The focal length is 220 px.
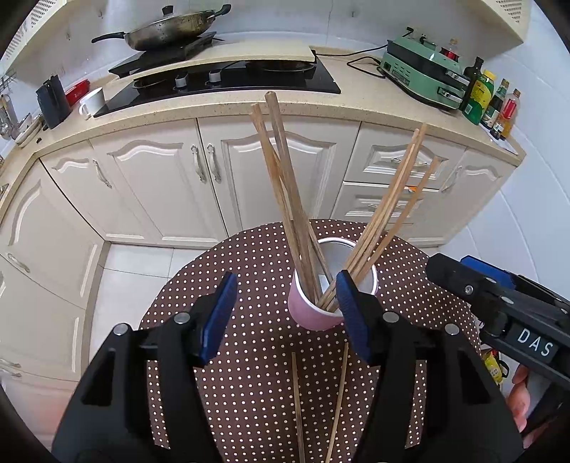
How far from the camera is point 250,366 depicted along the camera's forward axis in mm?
229

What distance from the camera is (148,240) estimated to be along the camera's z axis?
3.160 ft

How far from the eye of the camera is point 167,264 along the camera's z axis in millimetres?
1017

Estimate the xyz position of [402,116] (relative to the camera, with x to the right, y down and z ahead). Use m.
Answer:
(0.291, -0.260, 0.453)

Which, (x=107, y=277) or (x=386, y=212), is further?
(x=107, y=277)

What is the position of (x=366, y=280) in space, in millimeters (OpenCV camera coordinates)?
(82, 62, 211)

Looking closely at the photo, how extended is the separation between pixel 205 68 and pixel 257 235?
50.3 cm

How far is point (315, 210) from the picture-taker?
78.9 cm

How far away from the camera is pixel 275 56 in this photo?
1.479 ft

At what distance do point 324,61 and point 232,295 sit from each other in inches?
34.64

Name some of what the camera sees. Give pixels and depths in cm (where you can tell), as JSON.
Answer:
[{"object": "green countertop appliance", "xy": [424, 74], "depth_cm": 46.8}, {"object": "black glass hob", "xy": [231, 78]}, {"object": "white mug", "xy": [92, 102]}, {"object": "dark wok", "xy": [171, 28]}]

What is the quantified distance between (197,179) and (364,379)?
2.168 ft

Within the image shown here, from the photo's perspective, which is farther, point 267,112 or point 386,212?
point 267,112

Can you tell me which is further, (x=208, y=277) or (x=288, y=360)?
(x=208, y=277)

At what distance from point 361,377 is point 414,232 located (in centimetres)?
90.7

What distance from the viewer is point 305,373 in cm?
22.8

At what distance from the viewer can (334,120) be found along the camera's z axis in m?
0.48

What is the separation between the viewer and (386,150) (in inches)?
21.96
